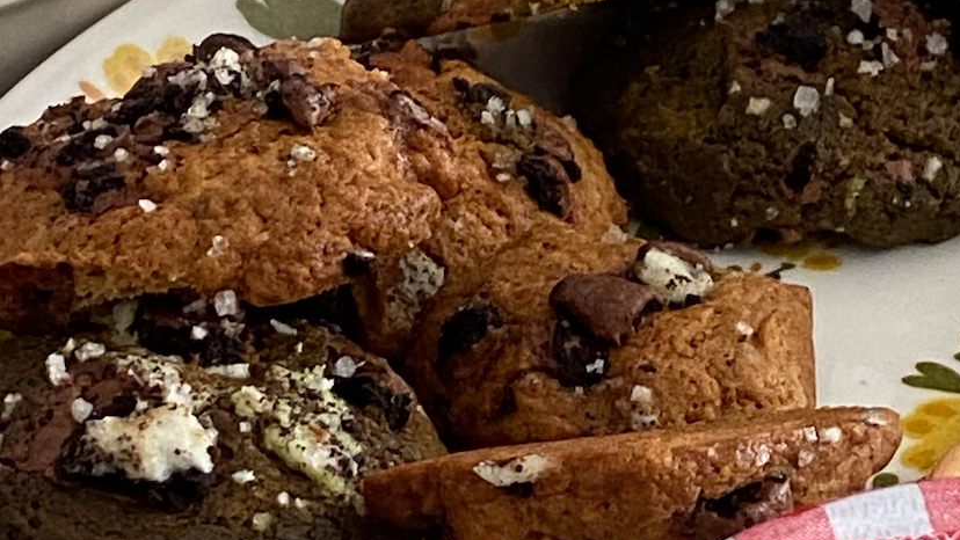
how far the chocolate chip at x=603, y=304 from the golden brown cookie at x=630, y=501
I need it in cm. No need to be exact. 5
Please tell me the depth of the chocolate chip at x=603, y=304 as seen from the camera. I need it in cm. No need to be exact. 35
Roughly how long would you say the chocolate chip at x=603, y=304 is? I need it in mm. 15
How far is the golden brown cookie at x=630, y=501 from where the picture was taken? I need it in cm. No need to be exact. 31
